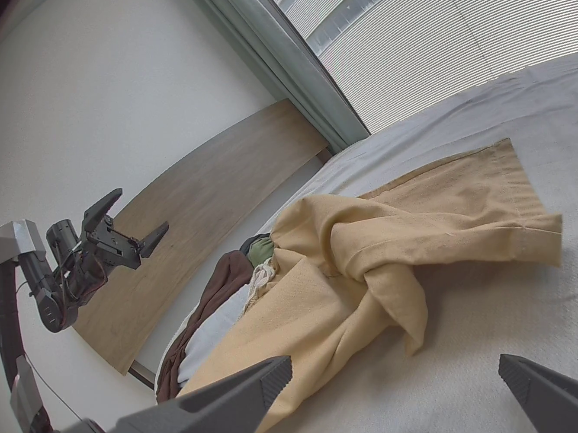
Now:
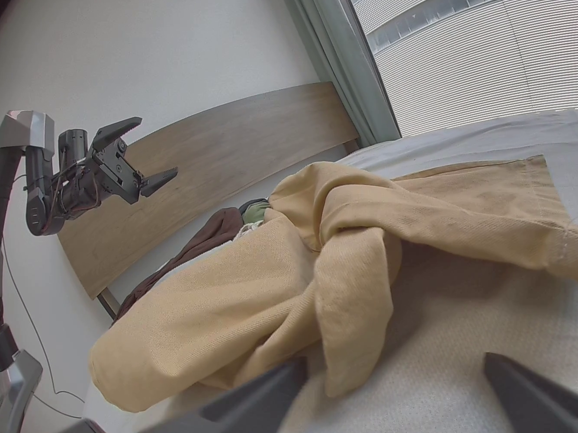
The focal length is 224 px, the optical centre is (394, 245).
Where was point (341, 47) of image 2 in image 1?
[288, 63]
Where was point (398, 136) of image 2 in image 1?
[366, 134]
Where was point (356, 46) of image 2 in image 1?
[302, 57]
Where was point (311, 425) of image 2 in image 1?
[385, 414]
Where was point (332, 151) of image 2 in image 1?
[308, 166]
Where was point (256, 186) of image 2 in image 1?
[246, 221]
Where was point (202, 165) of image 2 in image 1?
[189, 216]
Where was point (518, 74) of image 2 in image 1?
[467, 45]
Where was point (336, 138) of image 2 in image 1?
[308, 152]
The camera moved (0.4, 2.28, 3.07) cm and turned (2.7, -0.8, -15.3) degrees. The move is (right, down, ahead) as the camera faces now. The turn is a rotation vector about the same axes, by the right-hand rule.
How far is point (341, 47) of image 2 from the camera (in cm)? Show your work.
Same point in image 1: (288, 63)
Lens distortion: too large to triangulate
Depth ≈ 91.6 cm
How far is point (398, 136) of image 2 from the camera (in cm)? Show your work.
Same point in image 1: (366, 134)
Lens distortion: too large to triangulate
Depth ≈ 116.0 cm
